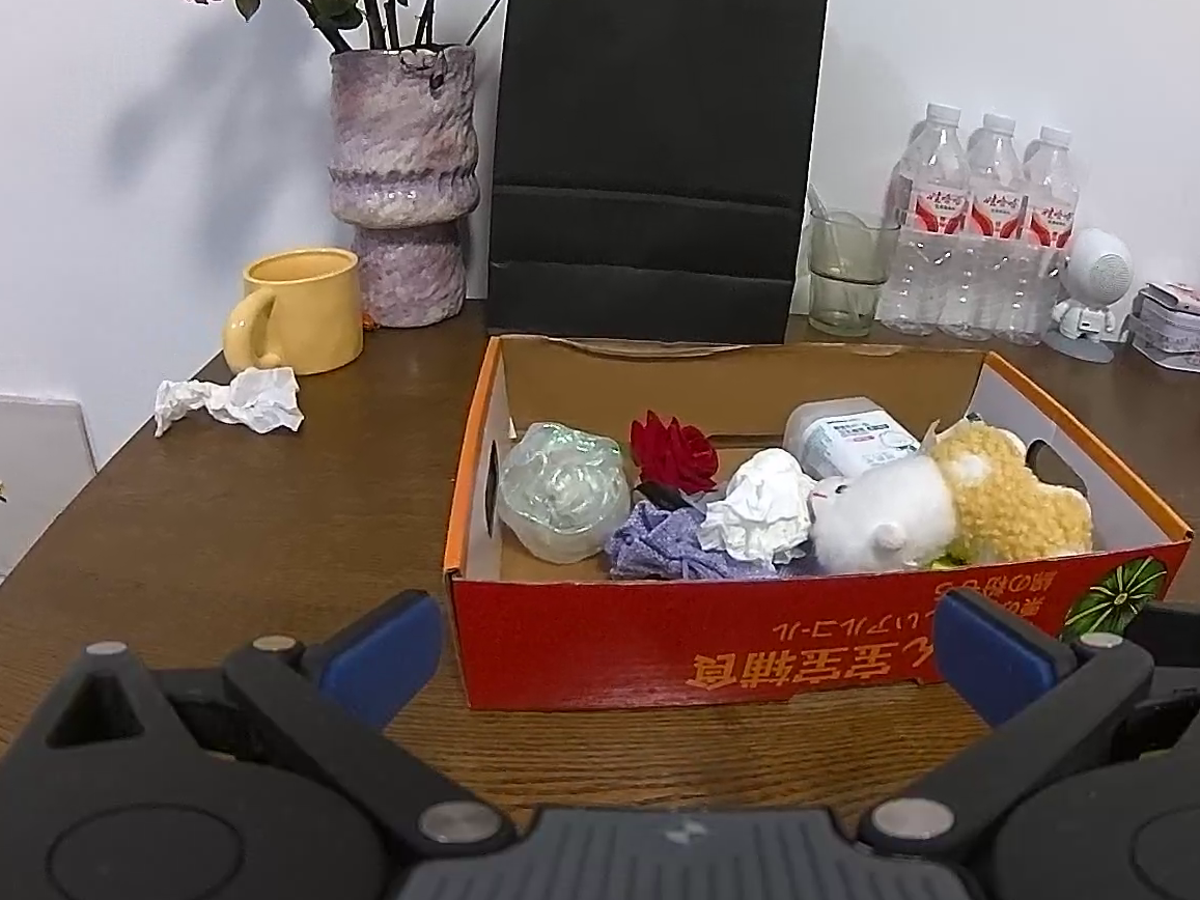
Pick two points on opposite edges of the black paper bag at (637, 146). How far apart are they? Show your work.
Actual span ≈ 24.9 cm
Endpoints: (497, 135), (808, 161)
Span in pixels = √((808 − 497)² + (161 − 135)²) = 312 px
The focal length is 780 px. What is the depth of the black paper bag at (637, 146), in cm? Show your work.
Distance = focal length × actual span ÷ span in pixels = 780 × 24.9 ÷ 312 = 62.2 cm
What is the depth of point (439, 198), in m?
0.594
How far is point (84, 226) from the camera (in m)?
0.666
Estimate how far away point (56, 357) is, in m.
0.726
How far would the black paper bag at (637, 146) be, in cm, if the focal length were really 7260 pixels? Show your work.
Distance = focal length × actual span ÷ span in pixels = 7260 × 24.9 ÷ 312 = 579.4 cm
